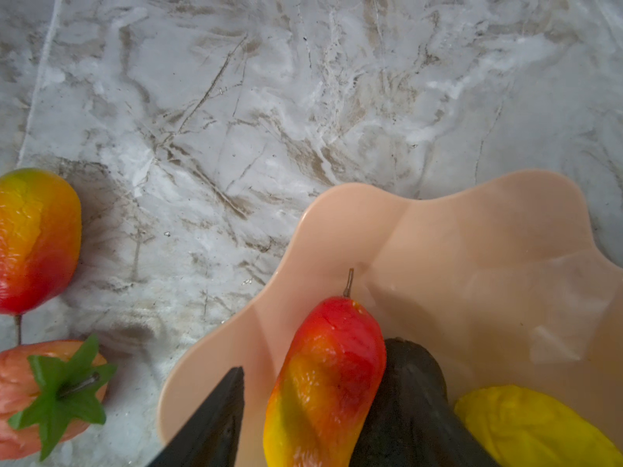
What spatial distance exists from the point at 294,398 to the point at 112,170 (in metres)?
0.192

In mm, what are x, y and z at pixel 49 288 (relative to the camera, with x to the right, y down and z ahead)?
(-152, 30, 160)

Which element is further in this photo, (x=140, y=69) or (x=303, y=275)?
(x=140, y=69)

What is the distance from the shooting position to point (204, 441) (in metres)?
0.065

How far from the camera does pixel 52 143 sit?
0.200 meters

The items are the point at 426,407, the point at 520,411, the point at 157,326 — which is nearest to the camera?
the point at 426,407

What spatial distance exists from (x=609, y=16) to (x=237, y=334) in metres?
0.348

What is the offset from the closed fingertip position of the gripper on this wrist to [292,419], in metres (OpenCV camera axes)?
(-0.011, 0.020, 0.010)

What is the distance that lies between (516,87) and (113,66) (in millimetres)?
310

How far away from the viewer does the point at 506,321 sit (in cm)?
14.3

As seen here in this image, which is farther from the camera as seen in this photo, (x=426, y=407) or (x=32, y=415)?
(x=32, y=415)

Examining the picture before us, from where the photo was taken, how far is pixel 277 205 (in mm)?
184

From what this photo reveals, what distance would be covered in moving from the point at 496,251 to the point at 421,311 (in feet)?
0.168

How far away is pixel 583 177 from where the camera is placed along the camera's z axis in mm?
176

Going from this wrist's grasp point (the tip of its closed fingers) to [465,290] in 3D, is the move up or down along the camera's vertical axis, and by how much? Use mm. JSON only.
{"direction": "up", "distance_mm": 18}

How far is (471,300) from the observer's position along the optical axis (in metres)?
0.148

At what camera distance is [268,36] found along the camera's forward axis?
0.207 meters

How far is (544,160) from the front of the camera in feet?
0.589

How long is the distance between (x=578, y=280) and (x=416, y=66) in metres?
0.168

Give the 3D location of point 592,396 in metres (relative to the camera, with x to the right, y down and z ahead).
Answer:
(0.147, 0.080, 0.131)

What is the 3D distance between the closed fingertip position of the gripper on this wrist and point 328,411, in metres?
0.017

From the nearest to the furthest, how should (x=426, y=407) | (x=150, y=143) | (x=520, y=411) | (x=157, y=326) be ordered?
(x=426, y=407) < (x=520, y=411) < (x=157, y=326) < (x=150, y=143)

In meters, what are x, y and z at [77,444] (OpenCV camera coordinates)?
(-0.140, 0.118, 0.165)

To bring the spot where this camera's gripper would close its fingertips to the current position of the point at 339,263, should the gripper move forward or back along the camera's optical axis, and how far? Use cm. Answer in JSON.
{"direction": "forward", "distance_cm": 3.5}

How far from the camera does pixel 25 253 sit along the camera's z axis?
149mm

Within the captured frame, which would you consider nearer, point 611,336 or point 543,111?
point 611,336

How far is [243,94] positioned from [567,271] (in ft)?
0.737
